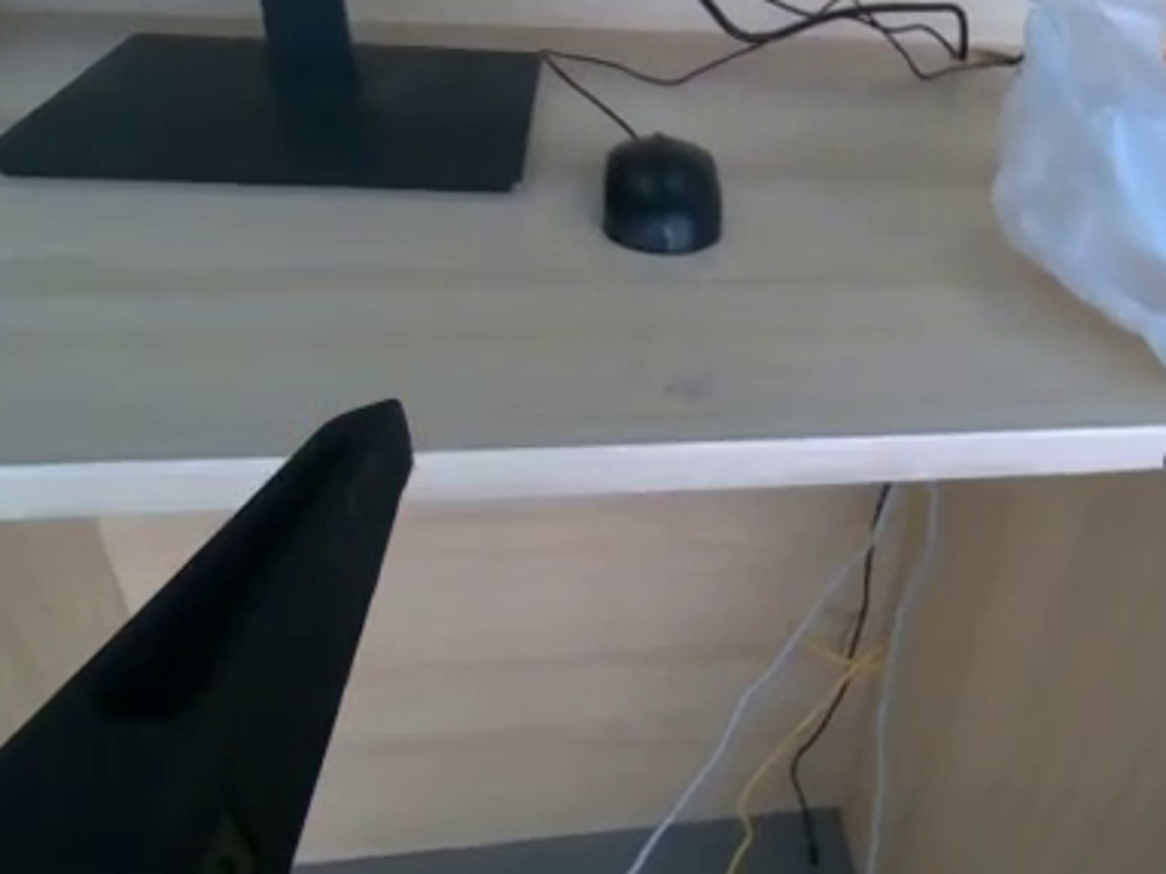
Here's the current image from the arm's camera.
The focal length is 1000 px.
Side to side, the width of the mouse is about 5 centimeters.
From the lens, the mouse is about 44 centimeters away.
